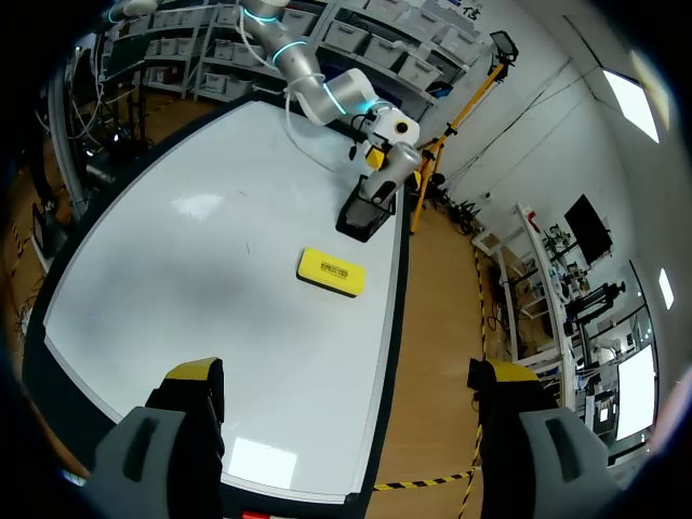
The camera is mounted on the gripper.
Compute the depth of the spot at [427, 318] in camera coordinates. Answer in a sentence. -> The spot at [427, 318] lies at roughly 150.7 cm from the camera.
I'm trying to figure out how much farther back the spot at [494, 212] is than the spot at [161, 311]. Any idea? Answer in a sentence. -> From the camera, the spot at [494, 212] is more distant than the spot at [161, 311] by 235.2 cm.
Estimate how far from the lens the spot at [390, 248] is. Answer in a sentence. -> The estimated depth of the spot at [390, 248] from the camera is 49.0 cm.
